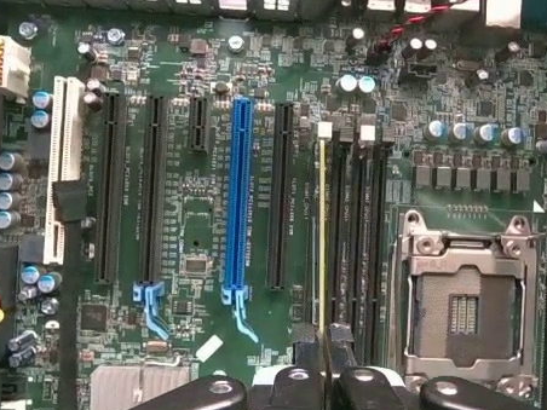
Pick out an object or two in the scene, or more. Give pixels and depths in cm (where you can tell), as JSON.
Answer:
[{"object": "empty processor socket", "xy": [462, 311], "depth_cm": 23.8}, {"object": "ram", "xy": [322, 244]}]

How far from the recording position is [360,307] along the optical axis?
0.773 feet

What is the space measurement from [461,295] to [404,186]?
6.2 centimetres

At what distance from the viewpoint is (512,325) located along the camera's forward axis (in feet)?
0.783

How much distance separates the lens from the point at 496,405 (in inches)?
3.69

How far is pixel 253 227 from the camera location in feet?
0.777

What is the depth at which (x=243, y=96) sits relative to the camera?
0.236m

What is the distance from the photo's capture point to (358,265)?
0.236 m

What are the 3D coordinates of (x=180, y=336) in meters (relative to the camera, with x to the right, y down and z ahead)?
(-0.045, 0.064, 0.236)

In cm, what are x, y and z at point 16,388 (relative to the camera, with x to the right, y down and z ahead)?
(-12.1, 8.6, 22.9)

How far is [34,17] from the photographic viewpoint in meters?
0.232

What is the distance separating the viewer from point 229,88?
0.234 metres

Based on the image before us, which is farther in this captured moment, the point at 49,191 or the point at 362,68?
the point at 362,68

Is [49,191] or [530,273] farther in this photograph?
[530,273]

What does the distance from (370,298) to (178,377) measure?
0.100 m

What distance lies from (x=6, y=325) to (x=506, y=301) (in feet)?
0.793

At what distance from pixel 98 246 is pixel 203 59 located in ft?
0.338
